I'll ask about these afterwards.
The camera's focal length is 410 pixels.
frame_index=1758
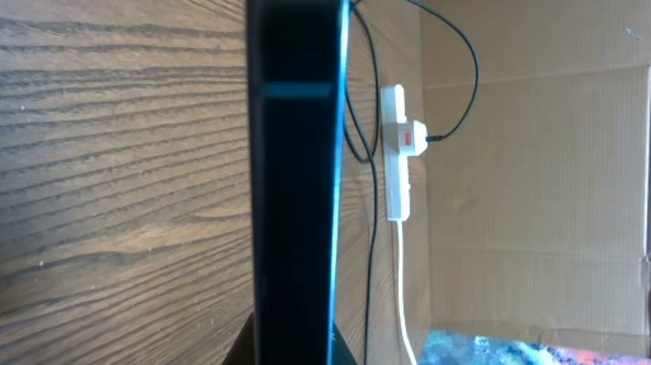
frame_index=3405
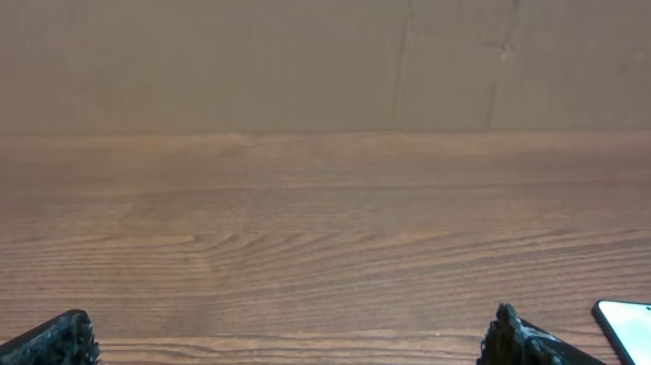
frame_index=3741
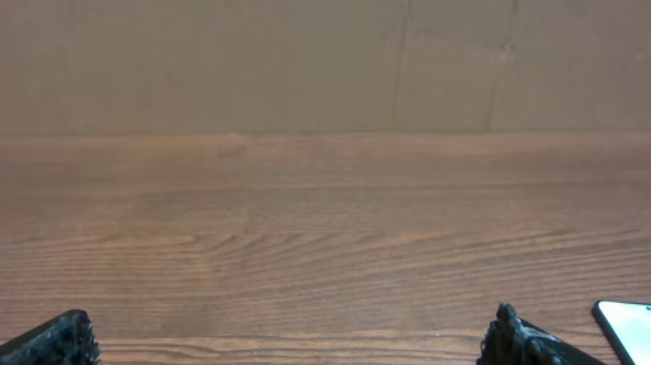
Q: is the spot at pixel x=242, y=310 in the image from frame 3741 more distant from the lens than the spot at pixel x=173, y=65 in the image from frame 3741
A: No.
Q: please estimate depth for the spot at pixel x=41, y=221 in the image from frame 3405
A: 0.401 metres.
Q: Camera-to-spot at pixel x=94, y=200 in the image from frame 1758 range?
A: 0.169 metres.
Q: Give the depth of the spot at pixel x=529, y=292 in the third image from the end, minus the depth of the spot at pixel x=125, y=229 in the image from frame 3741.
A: 0.564 metres.
